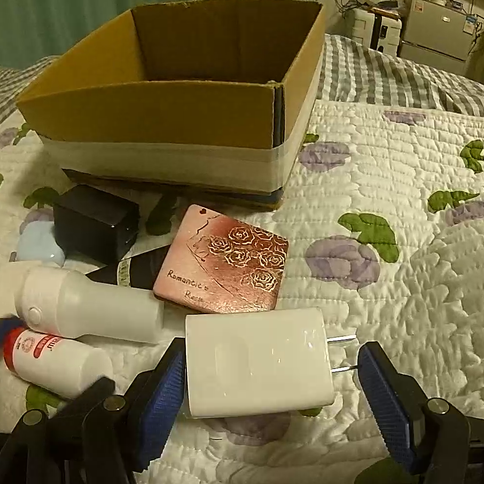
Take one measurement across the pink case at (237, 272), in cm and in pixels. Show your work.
Actual size ≈ 6.7 cm
Opposite edges: (170, 248), (278, 287)
Size in the image = √((278 − 170)² + (287 − 248)²) = 115 px
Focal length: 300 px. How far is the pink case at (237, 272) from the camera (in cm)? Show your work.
Distance = focal length × actual size / size in the image = 300 × 6.7 / 115 = 17.5 cm
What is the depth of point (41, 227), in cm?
19.8
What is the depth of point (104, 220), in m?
0.18
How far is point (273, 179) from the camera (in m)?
0.19
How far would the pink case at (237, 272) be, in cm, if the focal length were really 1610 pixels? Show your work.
Distance = focal length × actual size / size in the image = 1610 × 6.7 / 115 = 93.8 cm
